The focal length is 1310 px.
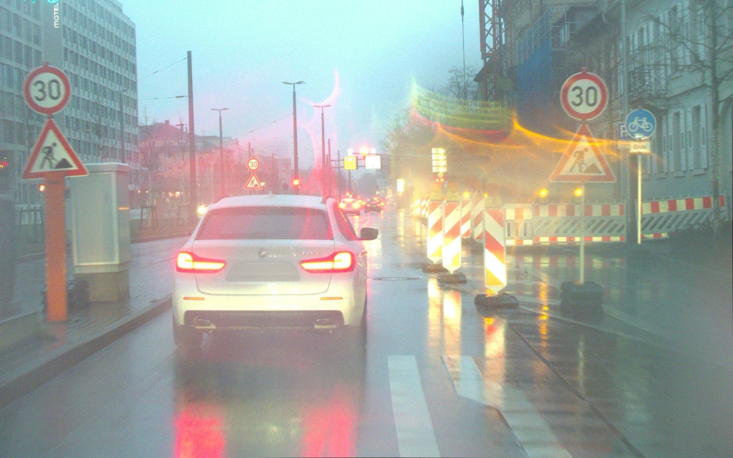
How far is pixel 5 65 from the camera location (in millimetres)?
15627

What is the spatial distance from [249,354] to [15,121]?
6.10 meters

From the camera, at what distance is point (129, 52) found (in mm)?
15834

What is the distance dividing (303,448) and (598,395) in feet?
50.5

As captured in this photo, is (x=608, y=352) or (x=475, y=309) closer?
(x=475, y=309)

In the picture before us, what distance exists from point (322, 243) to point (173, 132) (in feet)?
17.5

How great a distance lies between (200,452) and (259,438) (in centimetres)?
52

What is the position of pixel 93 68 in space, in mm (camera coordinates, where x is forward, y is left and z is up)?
(15812, 3274, 1865)

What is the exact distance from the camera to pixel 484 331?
17.1m

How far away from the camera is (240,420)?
11.1 metres

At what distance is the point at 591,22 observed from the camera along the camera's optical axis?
83.0 ft

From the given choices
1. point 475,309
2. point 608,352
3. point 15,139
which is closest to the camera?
point 15,139

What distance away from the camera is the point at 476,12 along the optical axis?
16274 mm

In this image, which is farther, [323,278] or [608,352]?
[608,352]

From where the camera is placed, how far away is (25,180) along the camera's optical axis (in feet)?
51.7

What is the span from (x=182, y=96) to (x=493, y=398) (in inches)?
218

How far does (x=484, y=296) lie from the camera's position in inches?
674

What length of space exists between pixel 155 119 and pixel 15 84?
1714 millimetres

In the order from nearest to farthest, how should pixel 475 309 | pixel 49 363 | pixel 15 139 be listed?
pixel 49 363
pixel 15 139
pixel 475 309

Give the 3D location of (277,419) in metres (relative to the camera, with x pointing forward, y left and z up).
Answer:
(11.05, 0.73, -1.64)

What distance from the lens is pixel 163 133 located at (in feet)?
52.2

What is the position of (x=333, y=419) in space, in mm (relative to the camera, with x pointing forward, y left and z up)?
(11035, 260, -1633)

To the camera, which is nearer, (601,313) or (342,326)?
(342,326)
